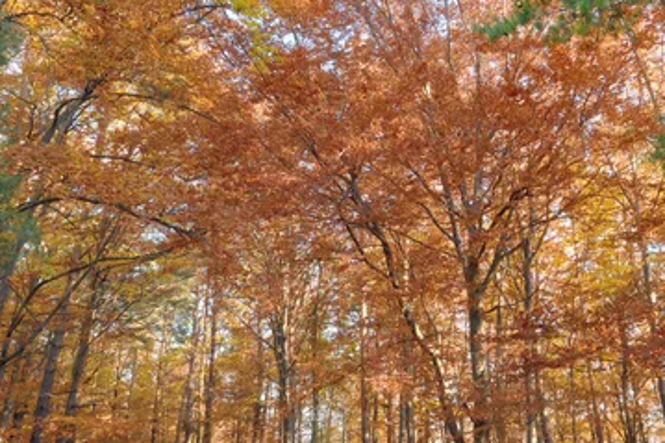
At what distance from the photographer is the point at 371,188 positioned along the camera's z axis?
506 inches

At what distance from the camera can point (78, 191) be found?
1040 cm

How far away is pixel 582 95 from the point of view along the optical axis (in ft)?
36.2

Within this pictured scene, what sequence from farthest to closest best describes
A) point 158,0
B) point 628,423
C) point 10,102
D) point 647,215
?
point 628,423 → point 10,102 → point 647,215 → point 158,0

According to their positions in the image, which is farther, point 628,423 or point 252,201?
point 628,423

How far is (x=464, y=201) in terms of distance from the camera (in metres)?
12.3

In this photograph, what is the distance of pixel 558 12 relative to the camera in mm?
6978

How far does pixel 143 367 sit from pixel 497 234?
2645 centimetres

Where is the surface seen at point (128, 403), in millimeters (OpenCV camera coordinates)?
(-8953, 8025, 29643)

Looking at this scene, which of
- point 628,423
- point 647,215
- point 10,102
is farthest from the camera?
point 628,423

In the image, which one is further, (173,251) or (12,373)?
(12,373)

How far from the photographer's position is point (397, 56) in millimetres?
12629

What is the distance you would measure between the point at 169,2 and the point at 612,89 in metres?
7.72

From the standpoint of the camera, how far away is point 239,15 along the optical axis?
1093cm

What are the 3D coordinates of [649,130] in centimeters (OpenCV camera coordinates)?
(537, -154, 1027)

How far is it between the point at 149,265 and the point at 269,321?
505 cm

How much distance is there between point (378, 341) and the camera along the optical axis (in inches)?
672

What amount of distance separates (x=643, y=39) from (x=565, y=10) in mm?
4323

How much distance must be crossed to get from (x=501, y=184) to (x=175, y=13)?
775 centimetres

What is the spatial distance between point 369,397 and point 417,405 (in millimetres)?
6664

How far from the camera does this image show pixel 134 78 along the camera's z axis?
9.87 m

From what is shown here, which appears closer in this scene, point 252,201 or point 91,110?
point 252,201

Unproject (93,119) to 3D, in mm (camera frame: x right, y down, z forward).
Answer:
(-5263, -2282, 14593)
